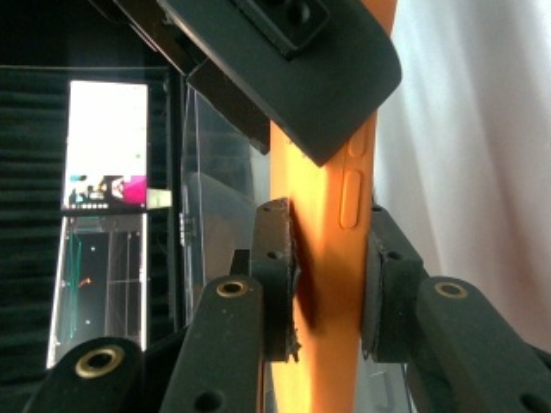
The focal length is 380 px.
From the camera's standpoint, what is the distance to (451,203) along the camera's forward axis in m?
0.158

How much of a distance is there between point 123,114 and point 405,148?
1887 millimetres

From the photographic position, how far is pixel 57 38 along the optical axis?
207.9 cm

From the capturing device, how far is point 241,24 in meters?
0.060

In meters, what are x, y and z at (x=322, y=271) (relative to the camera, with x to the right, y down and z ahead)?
(0.010, 0.014, 0.080)

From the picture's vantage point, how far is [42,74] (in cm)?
206.7

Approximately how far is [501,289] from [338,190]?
10.1cm

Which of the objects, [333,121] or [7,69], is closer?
[333,121]

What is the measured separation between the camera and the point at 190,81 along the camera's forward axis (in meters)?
0.137

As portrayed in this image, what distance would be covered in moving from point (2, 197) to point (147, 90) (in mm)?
909

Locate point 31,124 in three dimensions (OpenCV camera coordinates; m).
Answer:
(-1.291, -0.434, 2.004)

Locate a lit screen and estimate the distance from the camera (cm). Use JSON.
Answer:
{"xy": [105, 147], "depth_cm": 179.5}

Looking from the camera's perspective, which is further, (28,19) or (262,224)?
(28,19)

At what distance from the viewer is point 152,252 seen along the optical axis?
1.784 meters

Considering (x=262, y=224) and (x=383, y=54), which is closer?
(x=383, y=54)

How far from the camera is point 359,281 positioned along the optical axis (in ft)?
0.264

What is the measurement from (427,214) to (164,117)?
1.893 metres

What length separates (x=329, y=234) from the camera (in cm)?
7.8

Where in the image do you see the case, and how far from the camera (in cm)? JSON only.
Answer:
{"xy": [321, 198], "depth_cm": 7.5}
